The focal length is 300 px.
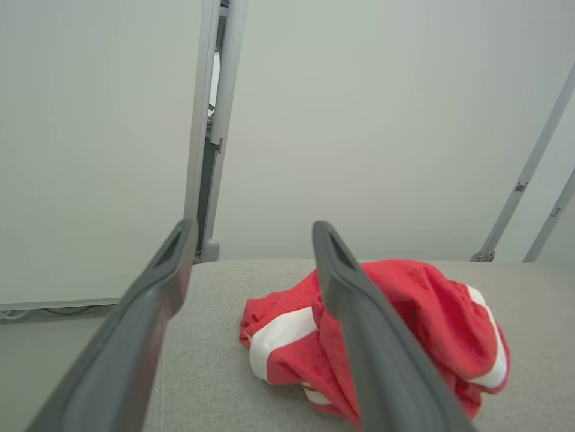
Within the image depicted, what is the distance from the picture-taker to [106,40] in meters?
0.470

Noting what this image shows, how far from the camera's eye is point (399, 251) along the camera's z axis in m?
1.002

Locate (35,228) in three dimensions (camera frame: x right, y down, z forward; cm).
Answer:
(-52.1, 2.7, 54.8)

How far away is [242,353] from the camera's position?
0.993ft

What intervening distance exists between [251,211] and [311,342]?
0.519 m

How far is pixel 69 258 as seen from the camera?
602 millimetres

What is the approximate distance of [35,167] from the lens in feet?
1.652

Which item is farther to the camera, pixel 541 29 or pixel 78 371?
pixel 541 29

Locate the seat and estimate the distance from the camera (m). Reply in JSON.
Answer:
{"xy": [212, 354], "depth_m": 0.299}

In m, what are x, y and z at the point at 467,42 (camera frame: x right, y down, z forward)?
(0.438, -0.422, 0.736)

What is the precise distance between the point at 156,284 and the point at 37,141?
61.6cm

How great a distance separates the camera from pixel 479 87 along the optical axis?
81.2cm

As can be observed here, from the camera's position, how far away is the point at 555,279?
661mm

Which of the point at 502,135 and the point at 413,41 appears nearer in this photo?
the point at 413,41

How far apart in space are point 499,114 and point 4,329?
142.4 centimetres

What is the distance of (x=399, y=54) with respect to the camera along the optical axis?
687 millimetres

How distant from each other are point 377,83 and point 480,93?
13.12 inches

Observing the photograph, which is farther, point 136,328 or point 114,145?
point 114,145
